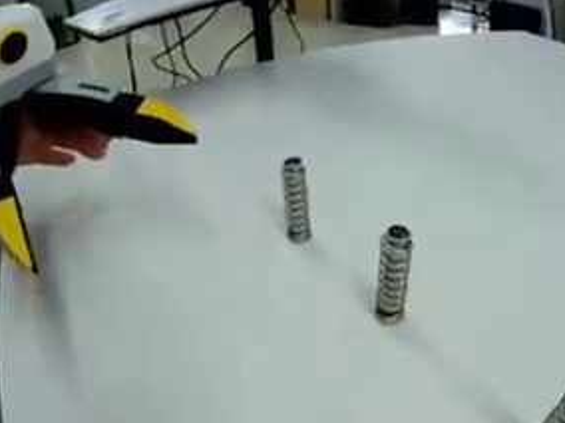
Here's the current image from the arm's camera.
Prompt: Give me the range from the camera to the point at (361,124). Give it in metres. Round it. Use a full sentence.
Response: In this image, the depth of the point at (361,124) is roughly 0.44 m.

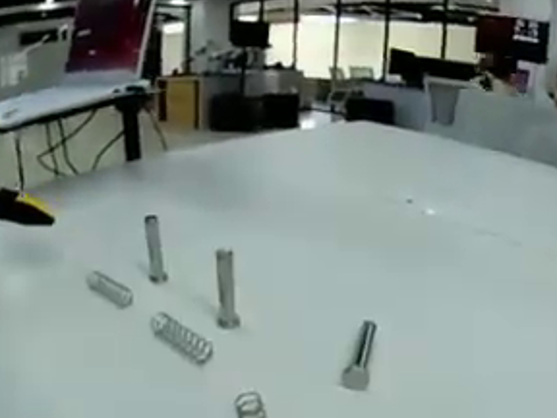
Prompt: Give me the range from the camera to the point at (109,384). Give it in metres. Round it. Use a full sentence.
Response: In this image, the depth of the point at (109,384) is roughly 0.22 m.

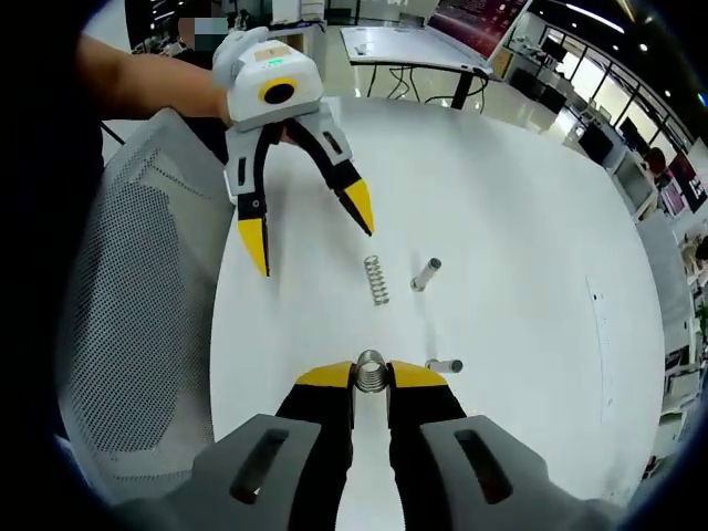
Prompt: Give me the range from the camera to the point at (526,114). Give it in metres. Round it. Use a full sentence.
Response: In this image, the depth of the point at (526,114) is roughly 2.41 m.

